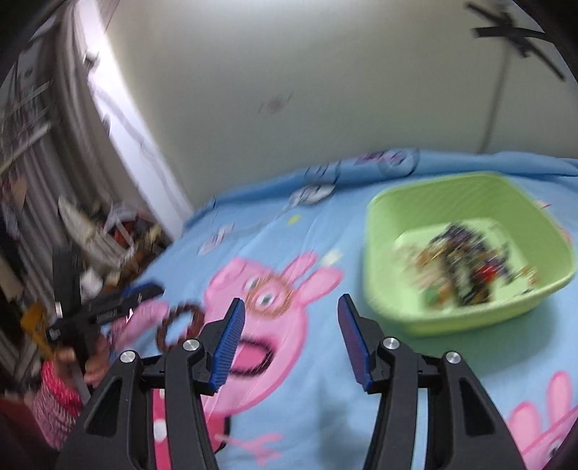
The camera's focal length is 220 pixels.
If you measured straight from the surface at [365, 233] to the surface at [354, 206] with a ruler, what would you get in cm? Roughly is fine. Best guess: 8 cm.
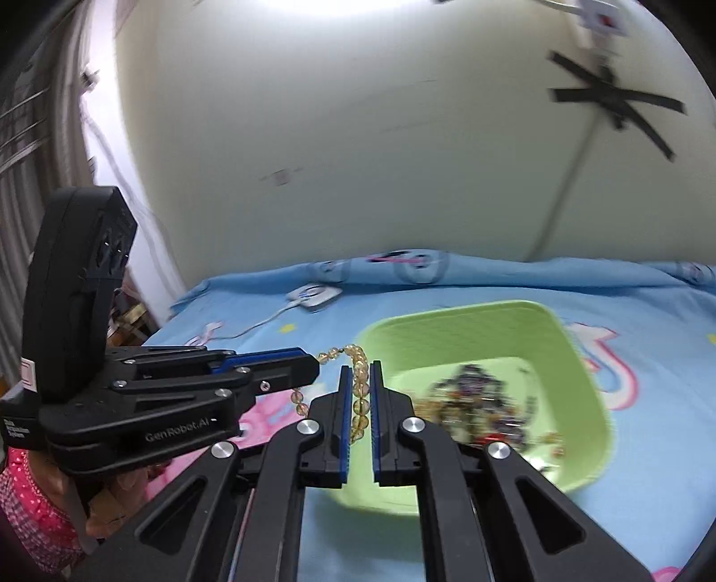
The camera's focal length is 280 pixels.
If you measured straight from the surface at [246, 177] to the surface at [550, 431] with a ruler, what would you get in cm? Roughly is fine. Best guess: 55 cm.
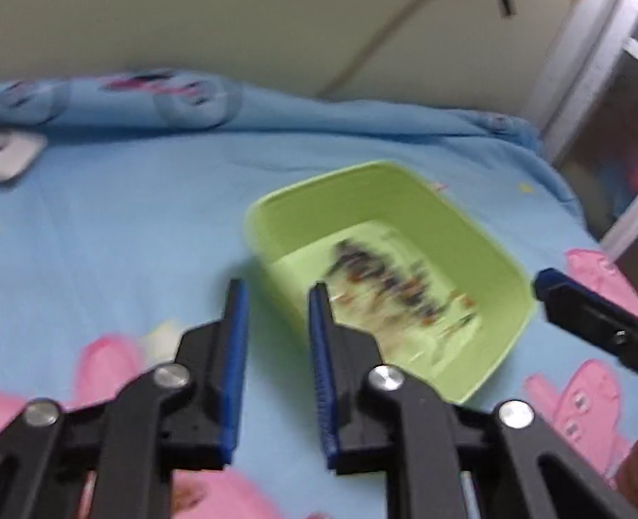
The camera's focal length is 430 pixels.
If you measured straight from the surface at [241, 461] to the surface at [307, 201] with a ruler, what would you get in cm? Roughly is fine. Best guess: 18 cm.
